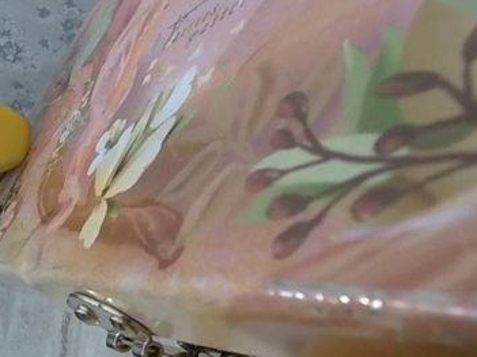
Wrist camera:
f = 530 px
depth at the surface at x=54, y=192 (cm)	11.6
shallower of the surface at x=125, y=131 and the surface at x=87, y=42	surface at x=125, y=131
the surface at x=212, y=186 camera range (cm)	6.4
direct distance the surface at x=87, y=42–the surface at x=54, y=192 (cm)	7.4
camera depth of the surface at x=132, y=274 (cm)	6.9
